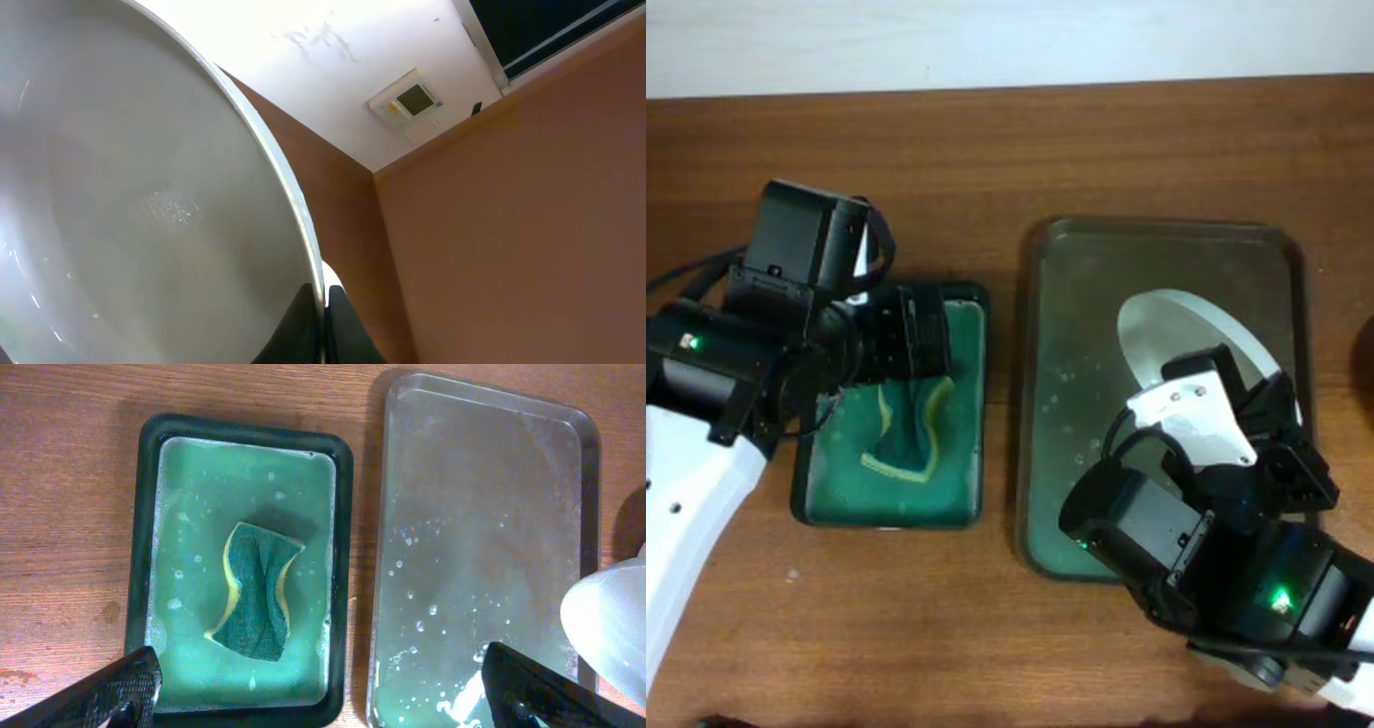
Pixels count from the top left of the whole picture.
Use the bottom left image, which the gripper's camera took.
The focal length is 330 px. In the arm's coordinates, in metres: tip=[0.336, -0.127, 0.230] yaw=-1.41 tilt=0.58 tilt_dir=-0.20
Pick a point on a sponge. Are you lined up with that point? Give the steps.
Sponge: pixel (256, 592)
Going straight down, the gripper lands at: (270, 601)
Error right in the picture: about -0.012 m
Error up in the picture: about 0.009 m
Picture right, in the arm's axes = (cos(yaw), sin(yaw)) = (cos(-1.41), sin(-1.41)) = (0.160, -0.987)
Picture up, in the arm's axes = (-sin(yaw), cos(yaw)) = (0.987, 0.160)
Move = error right * picture right + error up * picture up = -0.012 * (0.160, -0.987) + 0.009 * (0.987, 0.160) = (0.007, 0.013) m
New position = tip + move = (0.336, -0.127) + (0.007, 0.013) = (0.343, -0.114) m
Distance to move = sqrt(0.007^2 + 0.013^2) = 0.015 m
Lined up (within 0.02 m)? 0.015 < 0.02, so yes
